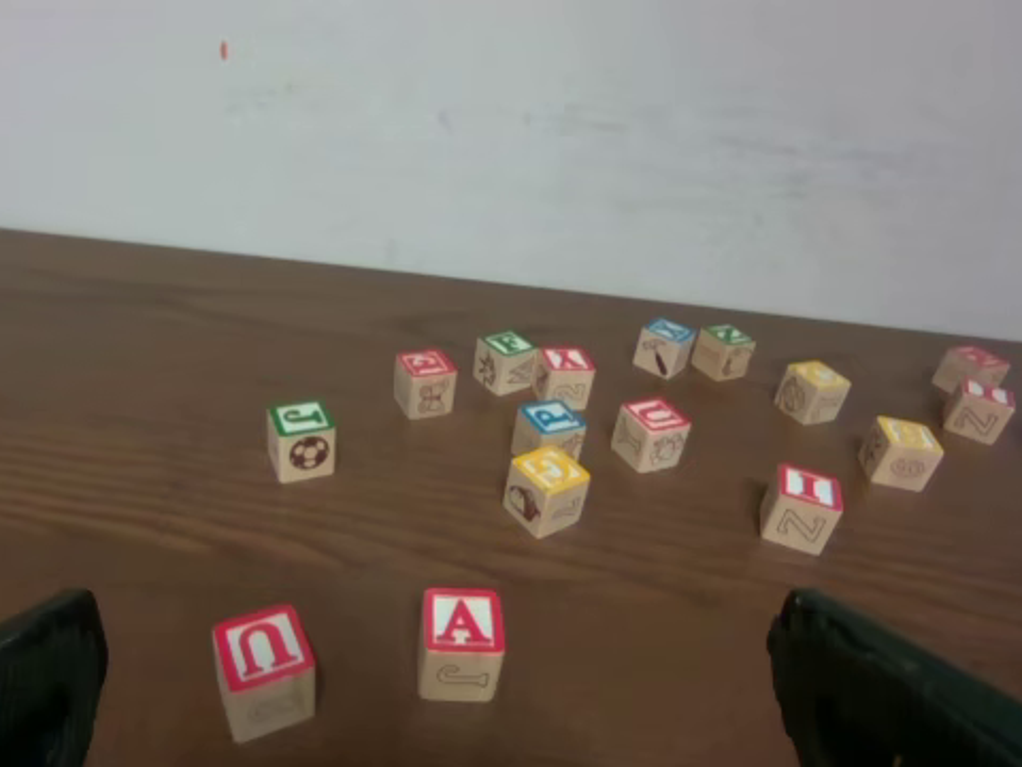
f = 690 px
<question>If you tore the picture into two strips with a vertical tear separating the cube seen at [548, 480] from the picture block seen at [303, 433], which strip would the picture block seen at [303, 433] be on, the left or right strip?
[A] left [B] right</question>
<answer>A</answer>
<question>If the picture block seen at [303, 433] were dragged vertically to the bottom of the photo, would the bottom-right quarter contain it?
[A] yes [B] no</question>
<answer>B</answer>
